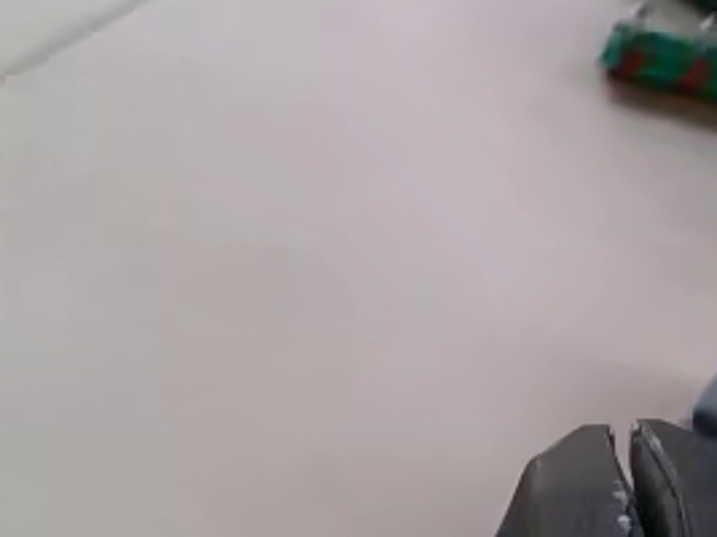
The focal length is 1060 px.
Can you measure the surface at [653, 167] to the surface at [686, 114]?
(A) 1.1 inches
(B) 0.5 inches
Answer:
A
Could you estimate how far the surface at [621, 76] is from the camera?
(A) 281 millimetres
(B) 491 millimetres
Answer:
A
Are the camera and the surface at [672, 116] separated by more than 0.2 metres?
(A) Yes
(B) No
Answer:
A
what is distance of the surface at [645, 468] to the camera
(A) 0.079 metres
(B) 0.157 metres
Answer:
A
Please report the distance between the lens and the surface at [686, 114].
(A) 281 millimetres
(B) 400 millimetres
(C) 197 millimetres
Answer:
A
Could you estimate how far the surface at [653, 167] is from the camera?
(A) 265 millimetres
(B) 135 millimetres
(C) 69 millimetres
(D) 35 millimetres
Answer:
A
